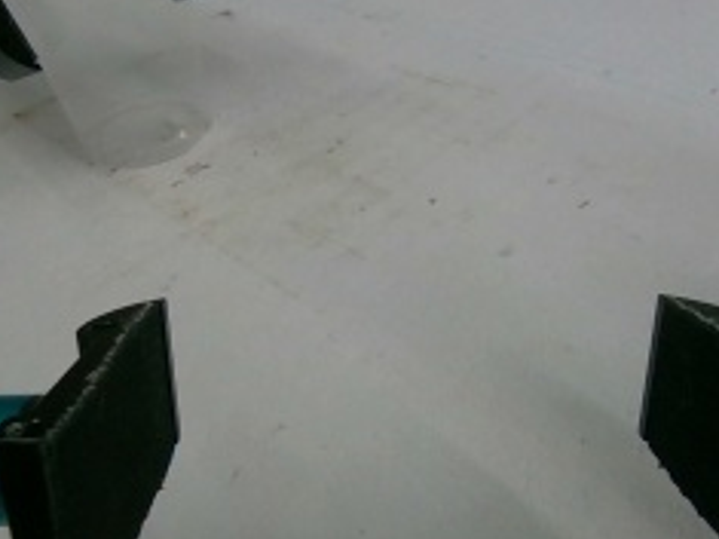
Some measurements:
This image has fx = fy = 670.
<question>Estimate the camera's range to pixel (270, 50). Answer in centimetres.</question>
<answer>29.8cm</answer>
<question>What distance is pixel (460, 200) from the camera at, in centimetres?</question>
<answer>20.6cm</answer>
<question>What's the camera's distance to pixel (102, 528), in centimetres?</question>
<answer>7.3cm</answer>
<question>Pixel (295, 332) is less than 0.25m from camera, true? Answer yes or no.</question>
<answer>yes</answer>
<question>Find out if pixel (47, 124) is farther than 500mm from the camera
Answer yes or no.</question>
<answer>no</answer>
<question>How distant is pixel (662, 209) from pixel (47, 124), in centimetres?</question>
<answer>22.5cm</answer>
